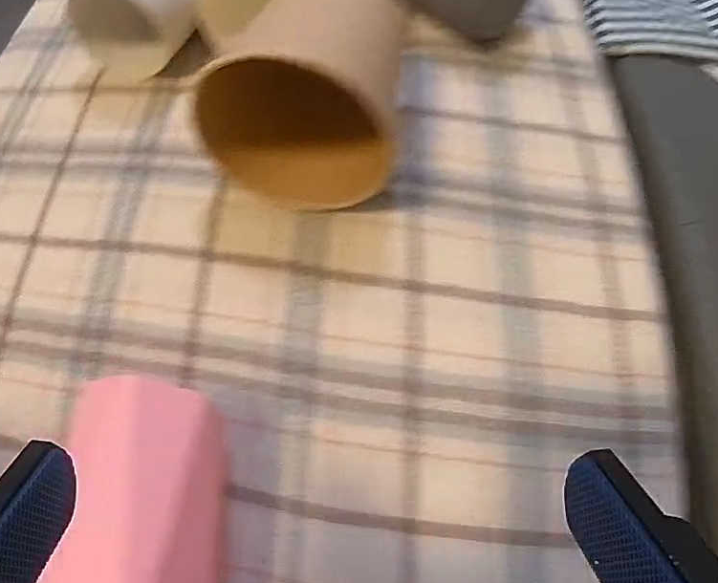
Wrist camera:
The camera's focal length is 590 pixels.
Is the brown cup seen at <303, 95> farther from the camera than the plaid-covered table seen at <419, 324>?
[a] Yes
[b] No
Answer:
a
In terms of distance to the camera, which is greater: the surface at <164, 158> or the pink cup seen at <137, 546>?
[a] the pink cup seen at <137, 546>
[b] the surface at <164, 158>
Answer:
b
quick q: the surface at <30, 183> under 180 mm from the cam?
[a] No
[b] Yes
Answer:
a
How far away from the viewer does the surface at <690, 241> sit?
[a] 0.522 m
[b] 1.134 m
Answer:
a
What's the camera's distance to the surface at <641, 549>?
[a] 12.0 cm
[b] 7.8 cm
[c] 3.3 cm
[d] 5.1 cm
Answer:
b
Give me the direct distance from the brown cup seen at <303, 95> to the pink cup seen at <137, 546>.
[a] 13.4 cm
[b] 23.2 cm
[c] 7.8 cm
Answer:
b
